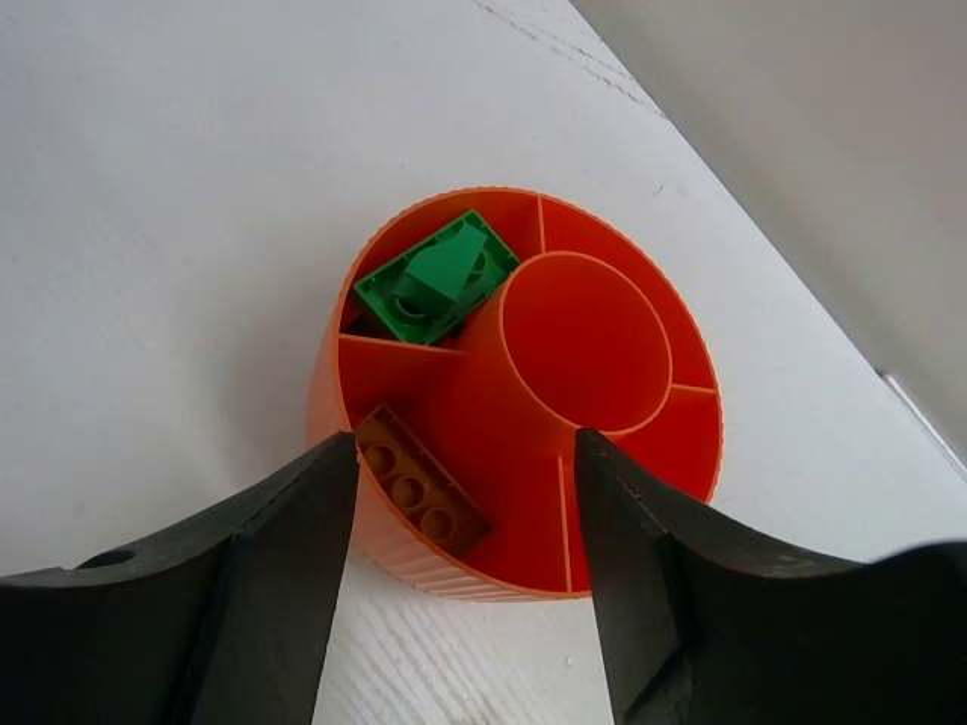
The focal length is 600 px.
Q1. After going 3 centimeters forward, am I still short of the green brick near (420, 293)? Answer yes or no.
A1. yes

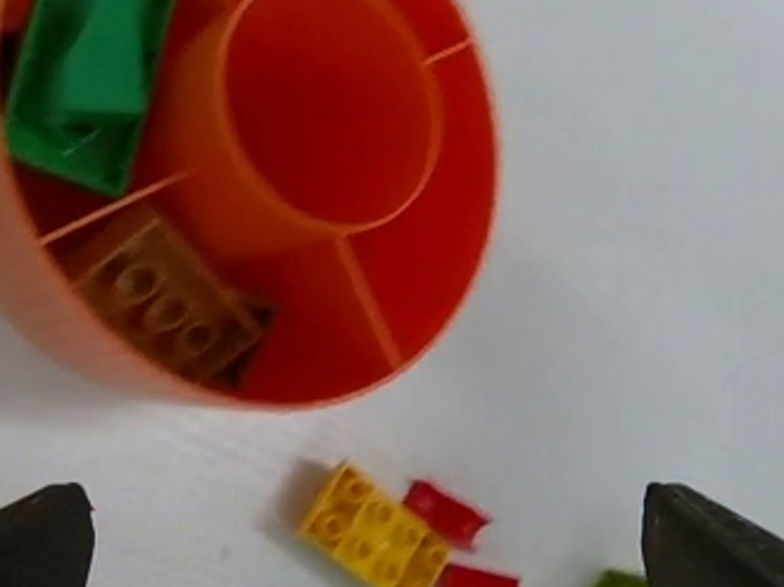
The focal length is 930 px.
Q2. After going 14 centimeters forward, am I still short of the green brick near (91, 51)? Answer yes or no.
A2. no

